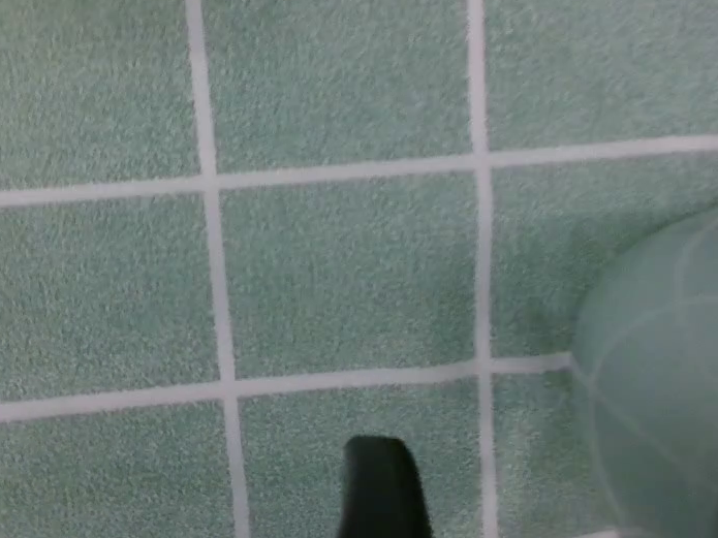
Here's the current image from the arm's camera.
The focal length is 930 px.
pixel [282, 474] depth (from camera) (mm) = 179
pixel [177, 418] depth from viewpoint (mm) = 172
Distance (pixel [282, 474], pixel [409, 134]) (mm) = 68
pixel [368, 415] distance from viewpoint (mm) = 180
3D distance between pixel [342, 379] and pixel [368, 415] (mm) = 9
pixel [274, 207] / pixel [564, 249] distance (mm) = 55
